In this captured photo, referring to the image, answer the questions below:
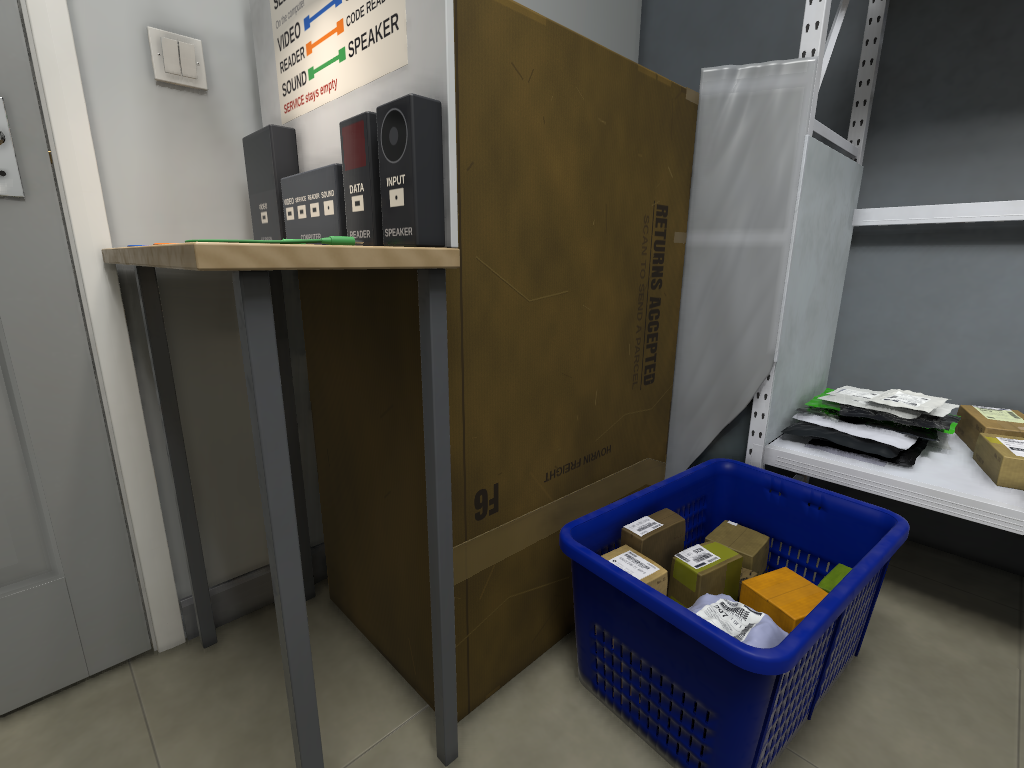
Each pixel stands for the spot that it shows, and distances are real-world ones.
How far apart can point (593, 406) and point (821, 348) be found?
85.9 cm

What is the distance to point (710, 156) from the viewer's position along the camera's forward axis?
112.8 centimetres

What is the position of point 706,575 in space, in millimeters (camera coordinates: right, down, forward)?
(383, 377, 970)

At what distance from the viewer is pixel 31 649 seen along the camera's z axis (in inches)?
36.64

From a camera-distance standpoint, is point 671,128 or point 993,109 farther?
point 993,109

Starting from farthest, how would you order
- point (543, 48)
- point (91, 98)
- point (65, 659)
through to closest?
point (65, 659) → point (91, 98) → point (543, 48)

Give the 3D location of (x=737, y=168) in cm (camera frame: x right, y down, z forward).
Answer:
(51.2, -48.9, 111.9)

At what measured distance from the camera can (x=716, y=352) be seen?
1.23m

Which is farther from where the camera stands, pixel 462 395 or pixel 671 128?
pixel 671 128

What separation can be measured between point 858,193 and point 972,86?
32.1 cm

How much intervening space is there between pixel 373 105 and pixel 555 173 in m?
0.30

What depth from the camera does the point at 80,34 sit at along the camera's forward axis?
0.83 meters

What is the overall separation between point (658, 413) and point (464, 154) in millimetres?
807

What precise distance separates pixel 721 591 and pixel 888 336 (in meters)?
1.01

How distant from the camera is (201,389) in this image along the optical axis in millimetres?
1049

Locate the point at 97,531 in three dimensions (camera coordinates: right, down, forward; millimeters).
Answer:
(-815, 290, 969)

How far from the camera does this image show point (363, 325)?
879mm

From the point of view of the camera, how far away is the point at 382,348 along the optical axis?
84.5 centimetres

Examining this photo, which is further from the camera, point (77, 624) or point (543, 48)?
point (77, 624)

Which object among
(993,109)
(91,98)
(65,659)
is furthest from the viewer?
(993,109)

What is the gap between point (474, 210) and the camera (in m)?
0.73

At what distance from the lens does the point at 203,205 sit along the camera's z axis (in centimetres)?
99.3

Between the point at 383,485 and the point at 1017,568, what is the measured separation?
1721mm
